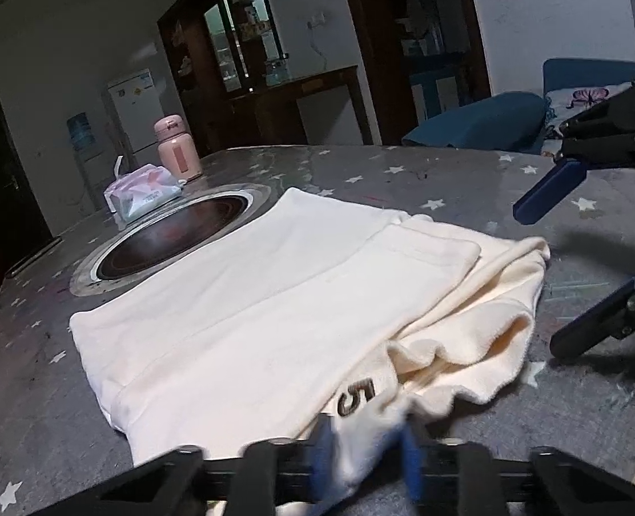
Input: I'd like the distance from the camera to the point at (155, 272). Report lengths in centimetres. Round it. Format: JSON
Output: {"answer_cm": 45}
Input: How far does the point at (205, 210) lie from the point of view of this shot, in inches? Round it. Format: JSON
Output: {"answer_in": 25}
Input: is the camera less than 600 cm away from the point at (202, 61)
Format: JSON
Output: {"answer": true}
